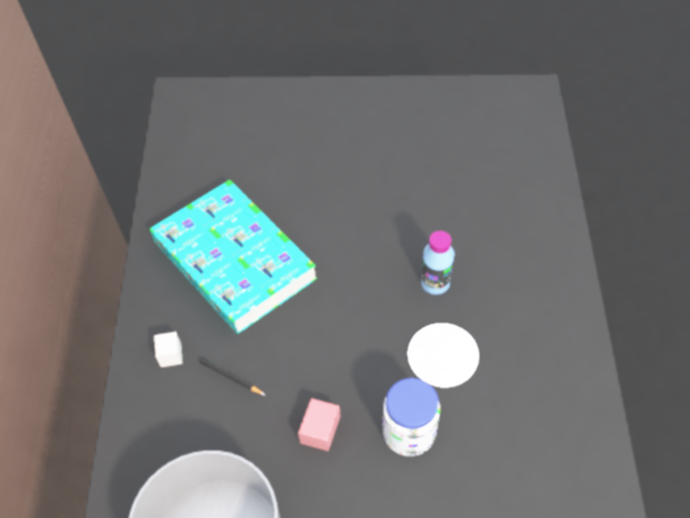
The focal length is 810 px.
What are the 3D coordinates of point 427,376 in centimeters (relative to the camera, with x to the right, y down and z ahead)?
(11.6, 16.5, 112.0)

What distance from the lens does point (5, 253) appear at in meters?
1.273

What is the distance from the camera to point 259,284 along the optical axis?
118.0 centimetres

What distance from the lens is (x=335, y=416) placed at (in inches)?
41.65

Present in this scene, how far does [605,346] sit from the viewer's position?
3.747 ft

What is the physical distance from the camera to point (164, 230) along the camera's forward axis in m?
1.241

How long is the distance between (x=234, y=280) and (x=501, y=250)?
0.409 meters

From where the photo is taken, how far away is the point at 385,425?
1.024 m

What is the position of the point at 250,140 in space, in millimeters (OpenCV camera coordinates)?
(-158, -199, 1387)

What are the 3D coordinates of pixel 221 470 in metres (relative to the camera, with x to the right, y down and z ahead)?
(-0.155, 0.265, 1.015)

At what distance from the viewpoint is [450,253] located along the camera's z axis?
44.79 inches

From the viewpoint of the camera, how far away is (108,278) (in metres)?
1.763

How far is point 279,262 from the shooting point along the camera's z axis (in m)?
1.202
